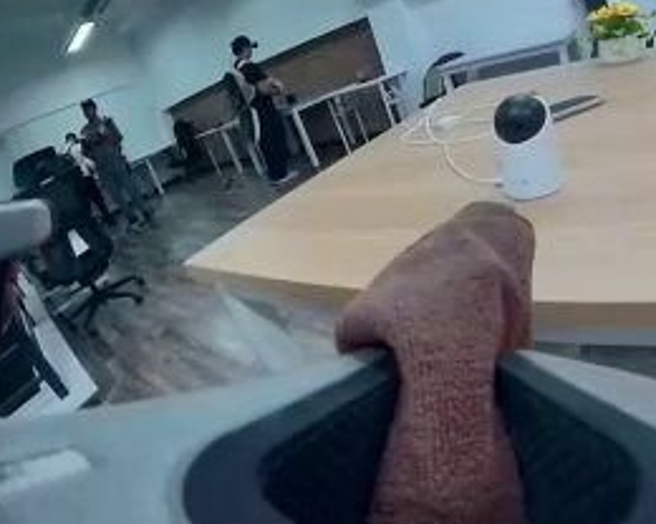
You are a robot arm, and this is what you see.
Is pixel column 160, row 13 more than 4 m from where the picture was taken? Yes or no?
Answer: yes
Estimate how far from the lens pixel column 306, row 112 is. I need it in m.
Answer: approximately 4.667 m
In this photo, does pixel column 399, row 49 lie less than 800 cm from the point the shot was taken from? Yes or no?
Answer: yes
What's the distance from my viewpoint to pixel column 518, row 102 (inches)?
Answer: approximately 13.2 in
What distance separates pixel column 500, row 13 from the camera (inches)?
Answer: approximately 103.3 in
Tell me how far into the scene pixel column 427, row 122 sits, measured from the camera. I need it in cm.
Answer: approximately 89.7 cm
